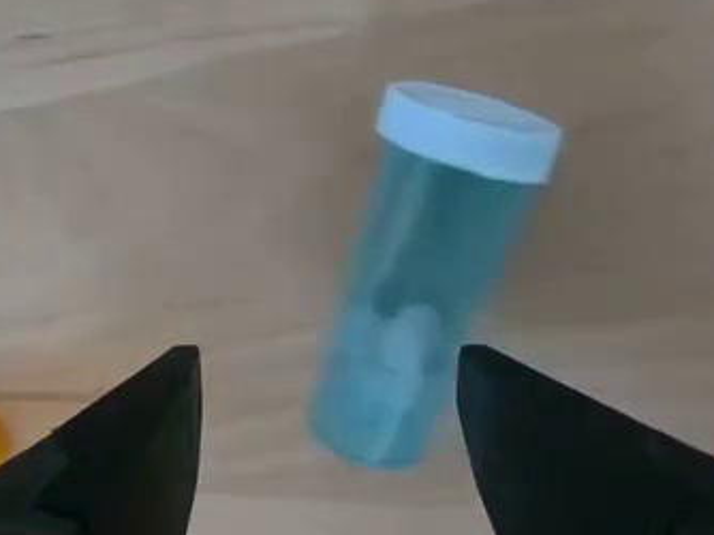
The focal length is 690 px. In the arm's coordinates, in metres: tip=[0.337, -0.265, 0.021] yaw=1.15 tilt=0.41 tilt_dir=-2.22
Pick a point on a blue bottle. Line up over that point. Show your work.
Blue bottle: at (471, 148)
Spot straight below the gripper: (350, 358)
Offset right in the image ~ 0.019 m
Offset up in the image ~ 0.037 m
Image right, in the arm's axes = (cos(yaw), sin(yaw)) = (cos(1.15), sin(1.15)) = (0.408, 0.913)
Image up, in the arm's axes = (-sin(yaw), cos(yaw)) = (-0.913, 0.408)
Move = offset right * image right + offset up * image up = 0.019 * (0.408, 0.913) + 0.037 * (-0.913, 0.408) = (-0.026, 0.032) m
Goal = tip + move = (0.337, -0.265) + (-0.026, 0.032) = (0.311, -0.233) m
Distance to move = sqrt((-0.026)**2 + 0.032**2) = 0.041 m
Lined up before the move (within 0.02 m)? 0.041 >= 0.02, so no
